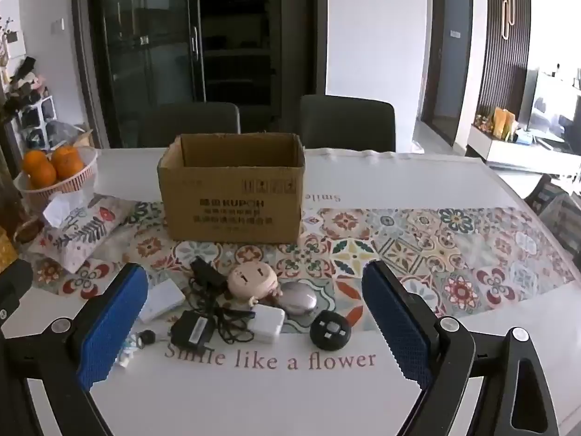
### If a visual-servo error is the patterned tissue pouch's pixel position minus the white charger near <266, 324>'s, does the x part of that error point left or right?
left

### To keep the patterned tissue pouch in the shot while discarding one half, left or right, which half goes?
right

### A slot cut to match the width of the cardboard box near <227, 187> is used for the white charger. Is the slot too narrow or too wide for it?
too wide

### Reading the photo row by row from the top, which of the white charger or the patterned tissue pouch would you reach first?
the patterned tissue pouch

